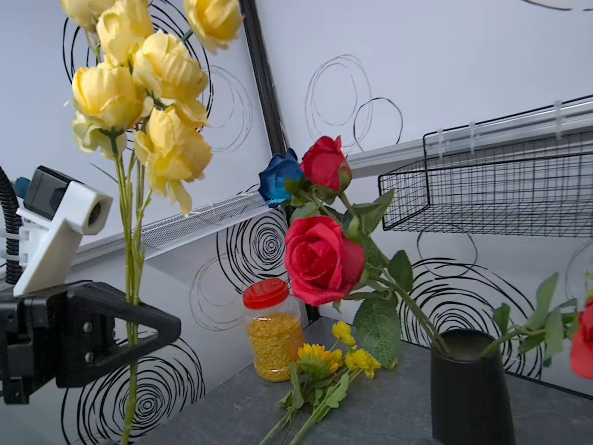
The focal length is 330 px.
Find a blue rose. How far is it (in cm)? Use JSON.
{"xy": [279, 175], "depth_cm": 38.0}
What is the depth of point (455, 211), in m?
0.611
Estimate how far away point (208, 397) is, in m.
0.780
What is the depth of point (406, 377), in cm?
67.8
